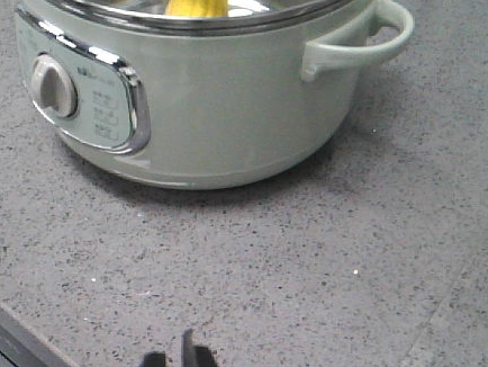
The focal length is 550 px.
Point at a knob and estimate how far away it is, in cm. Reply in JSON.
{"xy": [53, 90], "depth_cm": 34.4}
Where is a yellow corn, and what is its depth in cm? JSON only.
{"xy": [198, 6], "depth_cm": 39.6}
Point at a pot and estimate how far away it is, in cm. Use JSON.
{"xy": [170, 101], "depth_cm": 32.1}
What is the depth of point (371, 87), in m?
0.48
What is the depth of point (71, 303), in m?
0.35
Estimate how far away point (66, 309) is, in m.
0.34
